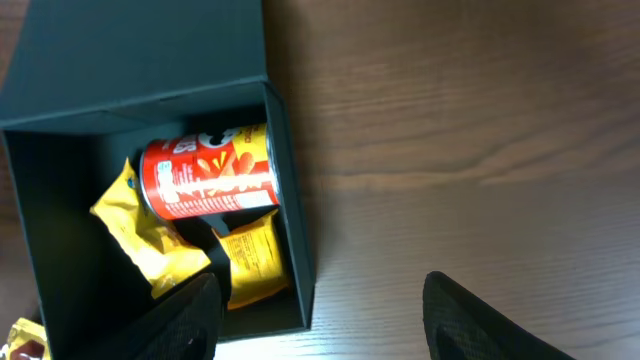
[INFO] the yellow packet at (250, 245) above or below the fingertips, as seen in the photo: above
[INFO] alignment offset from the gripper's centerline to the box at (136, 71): 13.5 cm to the left and 4.4 cm up
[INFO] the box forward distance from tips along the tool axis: 17.7 cm
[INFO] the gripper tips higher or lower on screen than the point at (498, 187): lower
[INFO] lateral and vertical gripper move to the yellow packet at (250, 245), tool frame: 5.7 cm to the left and 9.4 cm down
